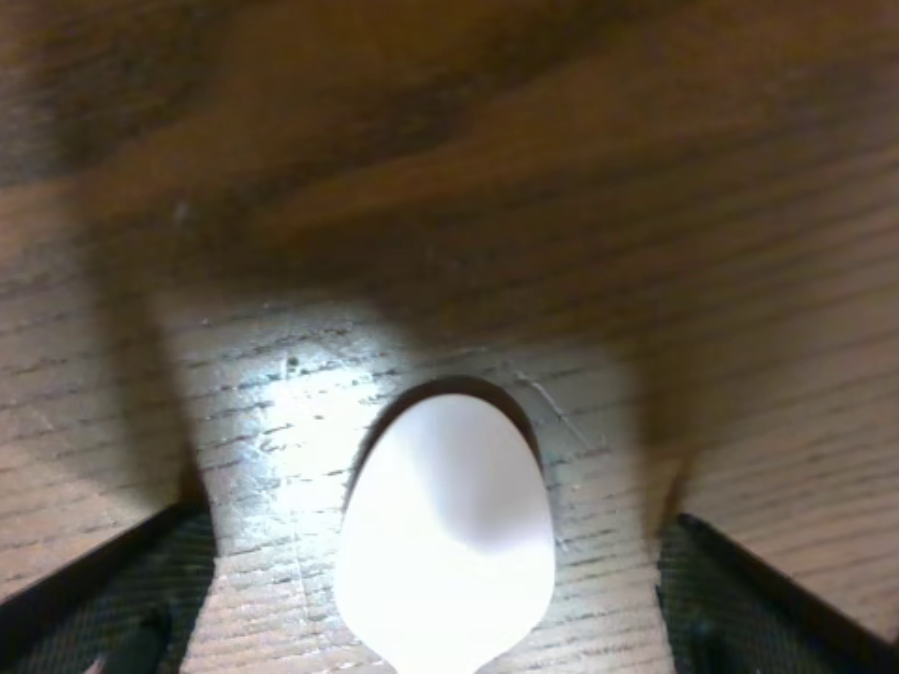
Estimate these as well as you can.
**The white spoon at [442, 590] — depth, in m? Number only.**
0.09

